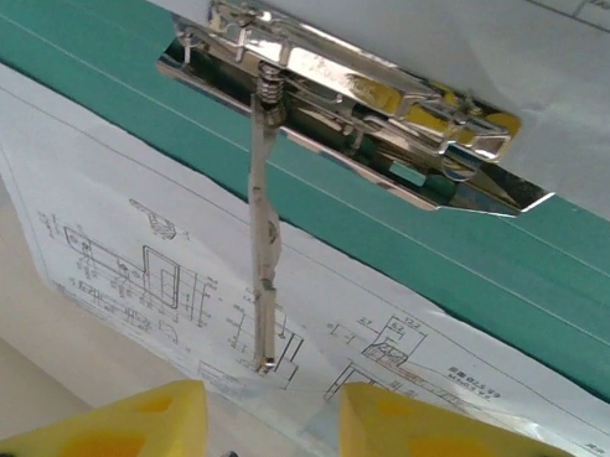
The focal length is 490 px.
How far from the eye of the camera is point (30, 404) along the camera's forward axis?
2.205 ft

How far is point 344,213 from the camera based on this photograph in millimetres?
142

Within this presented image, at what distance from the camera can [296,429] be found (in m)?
0.295

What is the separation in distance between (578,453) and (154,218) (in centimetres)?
17.7

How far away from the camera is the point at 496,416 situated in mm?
180

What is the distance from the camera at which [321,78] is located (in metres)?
0.114

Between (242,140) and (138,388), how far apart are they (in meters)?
0.363

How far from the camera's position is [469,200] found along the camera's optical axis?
119 millimetres

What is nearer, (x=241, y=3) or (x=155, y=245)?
(x=241, y=3)

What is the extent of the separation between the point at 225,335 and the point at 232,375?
0.164 ft

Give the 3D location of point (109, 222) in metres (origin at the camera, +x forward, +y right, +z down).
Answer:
(0.220, -0.091, -0.003)

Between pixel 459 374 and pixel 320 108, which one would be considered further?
pixel 459 374

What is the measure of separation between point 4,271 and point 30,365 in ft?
1.274

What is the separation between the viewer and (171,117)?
0.148 meters

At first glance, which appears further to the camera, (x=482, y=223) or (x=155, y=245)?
(x=155, y=245)

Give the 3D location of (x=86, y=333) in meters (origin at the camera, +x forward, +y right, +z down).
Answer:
(0.386, -0.180, 0.087)

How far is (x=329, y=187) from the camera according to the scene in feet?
0.450
